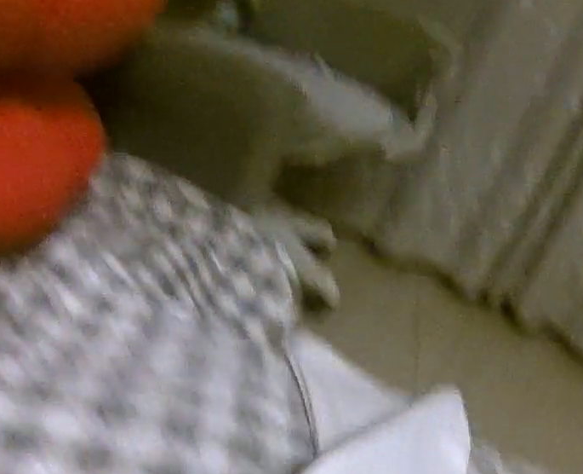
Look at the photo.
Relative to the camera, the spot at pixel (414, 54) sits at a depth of 1.31 m.
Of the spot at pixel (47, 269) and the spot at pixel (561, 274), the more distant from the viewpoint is the spot at pixel (561, 274).
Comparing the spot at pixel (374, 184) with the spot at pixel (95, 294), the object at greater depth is the spot at pixel (374, 184).
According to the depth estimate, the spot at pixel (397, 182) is 1.74 m from the camera.
